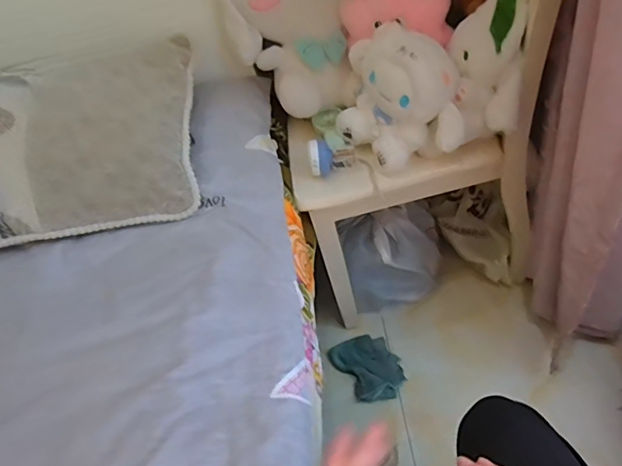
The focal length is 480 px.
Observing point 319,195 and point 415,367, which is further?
point 415,367

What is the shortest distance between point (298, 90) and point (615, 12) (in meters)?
0.523

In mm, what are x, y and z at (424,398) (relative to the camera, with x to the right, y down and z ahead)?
(229, 332, 941)

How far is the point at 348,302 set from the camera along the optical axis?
103.0 cm

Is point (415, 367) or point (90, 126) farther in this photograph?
point (415, 367)

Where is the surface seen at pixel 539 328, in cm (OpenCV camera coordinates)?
(48.2, 20.2, 95.1)

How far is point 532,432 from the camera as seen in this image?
469mm

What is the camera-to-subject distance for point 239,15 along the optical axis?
2.718 feet

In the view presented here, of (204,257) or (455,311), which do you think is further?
(455,311)

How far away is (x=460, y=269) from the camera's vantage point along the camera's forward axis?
112.0 cm

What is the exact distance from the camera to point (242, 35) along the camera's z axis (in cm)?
83.7

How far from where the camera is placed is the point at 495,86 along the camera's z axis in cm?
72.0

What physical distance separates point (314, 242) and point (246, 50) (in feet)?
1.154

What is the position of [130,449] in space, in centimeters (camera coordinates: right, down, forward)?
(-18.2, 22.5, 53.6)

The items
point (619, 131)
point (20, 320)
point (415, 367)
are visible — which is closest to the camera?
point (619, 131)

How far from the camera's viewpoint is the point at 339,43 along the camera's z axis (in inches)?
33.52

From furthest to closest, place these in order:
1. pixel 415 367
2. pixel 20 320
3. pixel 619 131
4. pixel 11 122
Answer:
pixel 415 367 > pixel 11 122 > pixel 20 320 > pixel 619 131

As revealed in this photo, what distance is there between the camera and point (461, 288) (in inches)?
42.84

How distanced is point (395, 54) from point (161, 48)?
38.8cm

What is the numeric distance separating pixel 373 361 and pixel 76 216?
1.998 ft

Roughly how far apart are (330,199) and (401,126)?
17.1cm

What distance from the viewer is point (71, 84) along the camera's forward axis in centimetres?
77.0

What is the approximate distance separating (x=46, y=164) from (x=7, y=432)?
1.119ft
